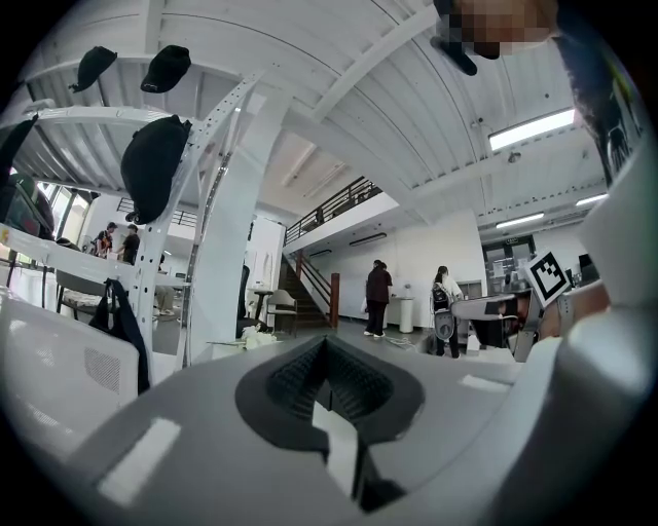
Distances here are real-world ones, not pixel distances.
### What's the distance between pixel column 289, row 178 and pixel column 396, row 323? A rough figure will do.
612cm

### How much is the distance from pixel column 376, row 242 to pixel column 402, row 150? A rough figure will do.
266cm

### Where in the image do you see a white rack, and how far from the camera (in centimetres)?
column 211, row 204, 72cm

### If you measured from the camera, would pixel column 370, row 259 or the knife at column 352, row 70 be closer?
I can't see the knife here.

